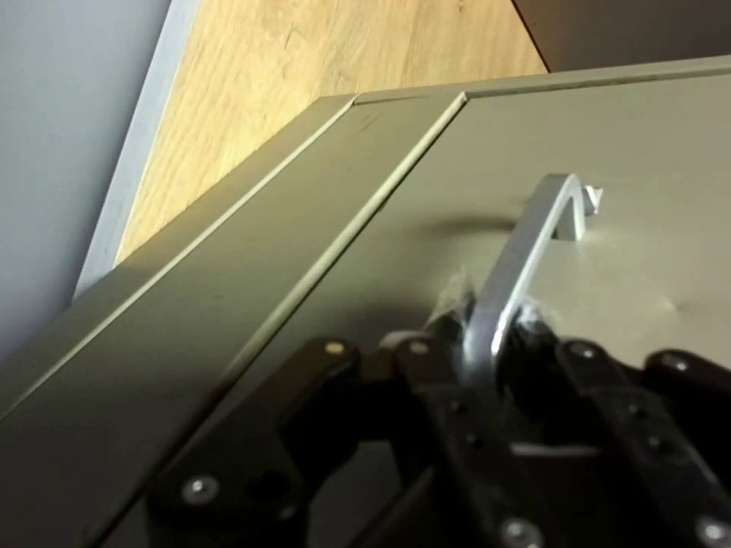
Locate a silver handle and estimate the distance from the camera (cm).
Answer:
(534, 233), 17 centimetres
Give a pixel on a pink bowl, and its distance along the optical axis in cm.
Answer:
I can't tell, because I don't see any pink bowl.
